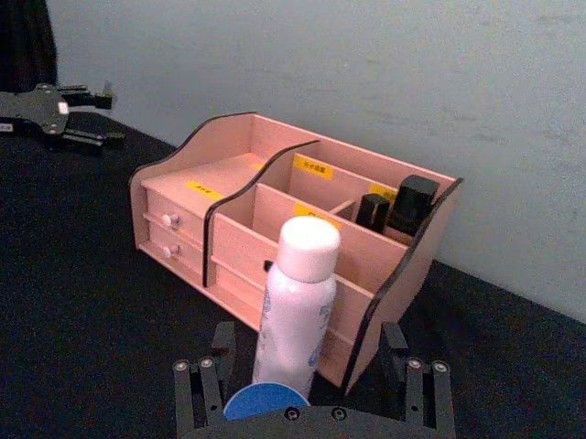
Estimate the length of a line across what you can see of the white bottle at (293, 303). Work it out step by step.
True size: about 4.2 cm
Edge pixels: (264, 296), (330, 312)
Size in the image = sqrt((330 - 264)^2 + (312 - 296)^2) = 68 px
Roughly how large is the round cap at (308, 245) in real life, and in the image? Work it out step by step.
True size: about 3.9 cm
Edge pixels: (303, 281), (313, 217)
Size in the image = sqrt((313 - 303)^2 + (281 - 217)^2) = 65 px
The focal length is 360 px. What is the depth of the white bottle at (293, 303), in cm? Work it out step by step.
Depth = focal length * true size / size in the image = 360 * 4.2 / 68 = 22.2 cm
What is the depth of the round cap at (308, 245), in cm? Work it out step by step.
Depth = focal length * true size / size in the image = 360 * 3.9 / 65 = 21.6 cm
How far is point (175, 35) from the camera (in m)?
0.652
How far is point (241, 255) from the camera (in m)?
0.326
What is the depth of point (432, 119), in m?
0.444
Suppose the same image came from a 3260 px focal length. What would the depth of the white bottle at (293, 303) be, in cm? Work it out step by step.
Depth = focal length * true size / size in the image = 3260 * 4.2 / 68 = 201.4 cm
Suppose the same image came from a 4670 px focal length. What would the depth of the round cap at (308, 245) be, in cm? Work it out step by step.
Depth = focal length * true size / size in the image = 4670 * 3.9 / 65 = 280.2 cm
